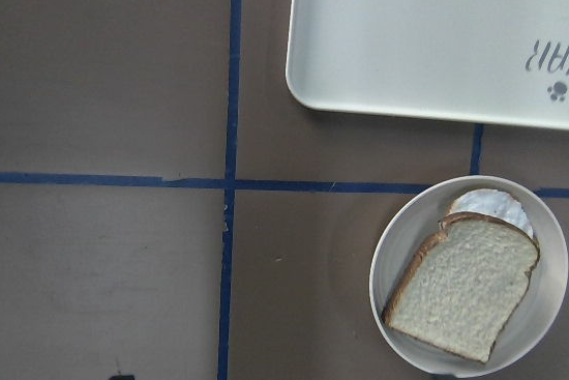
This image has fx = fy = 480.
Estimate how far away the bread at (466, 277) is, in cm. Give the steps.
Real span ≈ 13.5 cm
Endpoints: (430, 343), (499, 219)
Span in the image = sqrt((499 - 430)^2 + (343 - 219)^2) = 142 px
Distance from the camera = focal length * real span / span in the image = 480 * 13.5 / 142 = 45.6 cm
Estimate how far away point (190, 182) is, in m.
0.46
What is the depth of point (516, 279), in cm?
44.6
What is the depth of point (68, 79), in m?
0.43
